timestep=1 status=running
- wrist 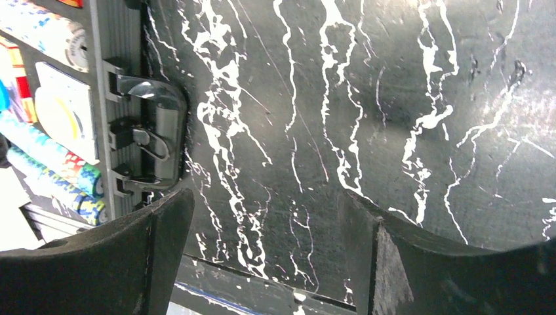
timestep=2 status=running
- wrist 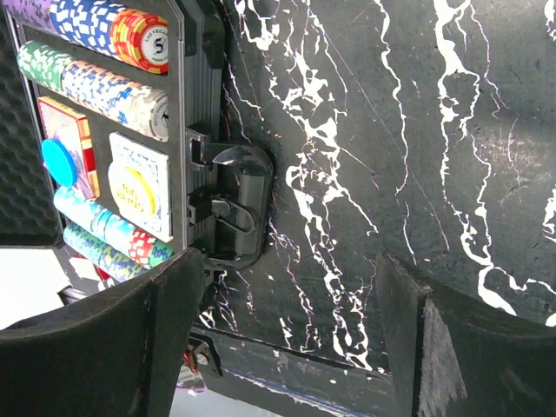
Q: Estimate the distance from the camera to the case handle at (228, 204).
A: Depth: 34 cm.
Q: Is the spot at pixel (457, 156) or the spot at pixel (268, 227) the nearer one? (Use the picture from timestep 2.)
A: It's the spot at pixel (457, 156).
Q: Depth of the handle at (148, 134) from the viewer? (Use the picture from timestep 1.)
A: Depth: 29 cm.
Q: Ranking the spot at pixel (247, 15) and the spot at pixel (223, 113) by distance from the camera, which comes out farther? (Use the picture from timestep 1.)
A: Looks like the spot at pixel (223, 113).
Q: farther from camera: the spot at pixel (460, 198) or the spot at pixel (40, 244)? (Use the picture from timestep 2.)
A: My answer is the spot at pixel (40, 244).
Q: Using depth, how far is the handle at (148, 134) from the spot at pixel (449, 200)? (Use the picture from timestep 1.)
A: Looks like 28 cm.
